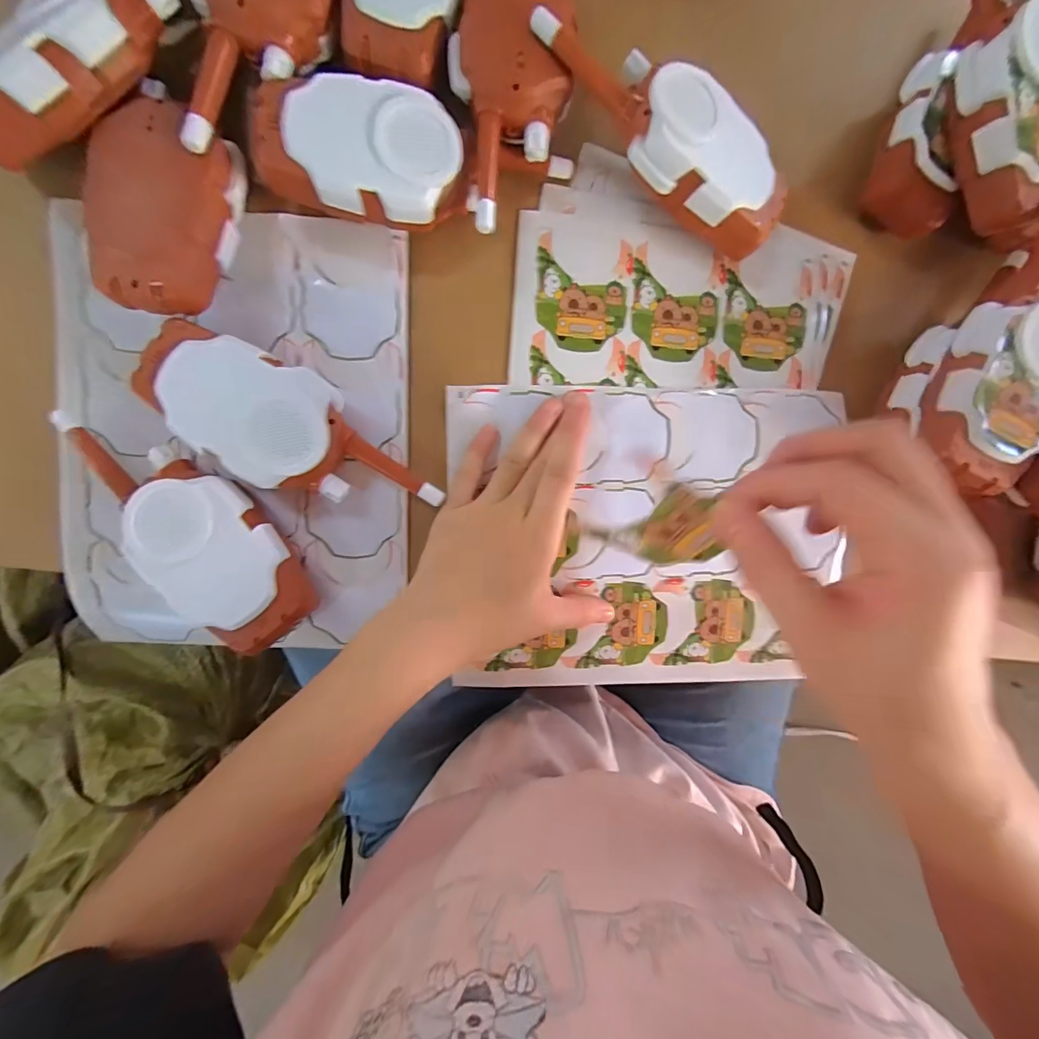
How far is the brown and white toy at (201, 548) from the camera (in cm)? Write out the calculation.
Edges: (54, 411), (282, 638)
Physical span ≈ 18.2 cm
Span in pixels = √((282 − 54)² + (638 − 411)²) = 322 px
Focal length ≈ 450 px
Distance = focal length × physical span / span in pixels = 450 × 18.2 / 322 = 25.4 cm
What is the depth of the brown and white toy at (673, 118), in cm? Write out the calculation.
Edges: (543, 6), (744, 258)
Physical span ≈ 18.8 cm
Span in pixels = √((744 − 543)² + (258 − 6)²) = 322 px
Distance = focal length × physical span / span in pixels = 450 × 18.8 / 322 = 26.3 cm
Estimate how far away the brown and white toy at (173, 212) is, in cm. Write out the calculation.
Edges: (157, 82), (158, 315)
Physical span ≈ 12.2 cm
Span in pixels = √((158 − 157)² + (315 − 82)²) = 233 px
Distance = focal length × physical span / span in pixels = 450 × 12.2 / 233 = 23.6 cm
